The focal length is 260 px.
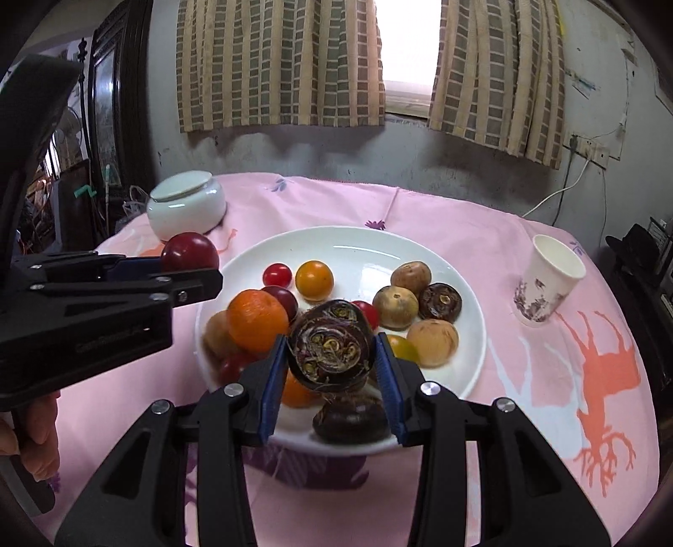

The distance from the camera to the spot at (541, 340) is 20.3 centimetres.
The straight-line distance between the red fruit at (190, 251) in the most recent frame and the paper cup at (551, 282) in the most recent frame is 29.6 centimetres.
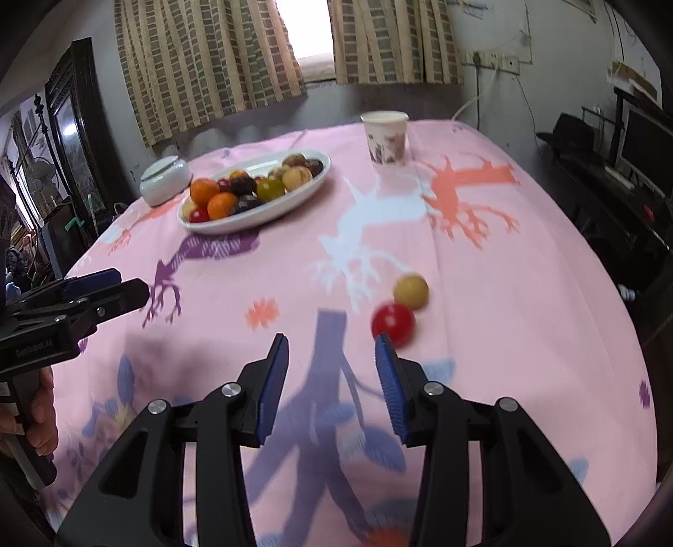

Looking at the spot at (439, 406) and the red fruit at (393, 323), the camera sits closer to the spot at (439, 406).
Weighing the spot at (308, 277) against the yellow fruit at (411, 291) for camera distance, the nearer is the yellow fruit at (411, 291).
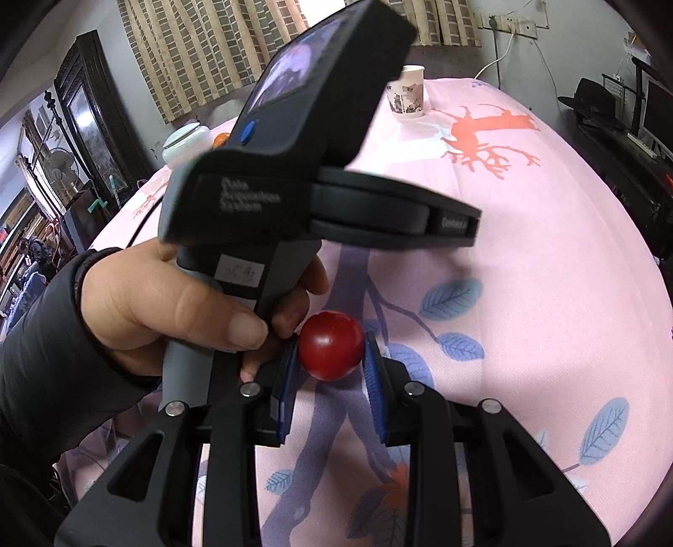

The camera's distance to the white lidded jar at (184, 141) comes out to 46.4 centimetres.
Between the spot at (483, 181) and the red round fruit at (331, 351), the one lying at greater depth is the spot at (483, 181).
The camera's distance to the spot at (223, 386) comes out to 10.1 centimetres.
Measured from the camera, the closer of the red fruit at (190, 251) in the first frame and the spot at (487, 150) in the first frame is the red fruit at (190, 251) in the first frame.
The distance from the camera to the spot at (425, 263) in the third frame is 16.9 centimetres.
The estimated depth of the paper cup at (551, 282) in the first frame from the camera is 18.1 centimetres.
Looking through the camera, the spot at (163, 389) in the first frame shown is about 17.1 centimetres away.
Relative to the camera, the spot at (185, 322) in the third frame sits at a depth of 7.3 centimetres.
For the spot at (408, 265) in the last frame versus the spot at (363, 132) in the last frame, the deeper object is the spot at (408, 265) in the last frame.
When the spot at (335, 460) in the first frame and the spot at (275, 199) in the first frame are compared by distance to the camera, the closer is the spot at (335, 460) in the first frame.
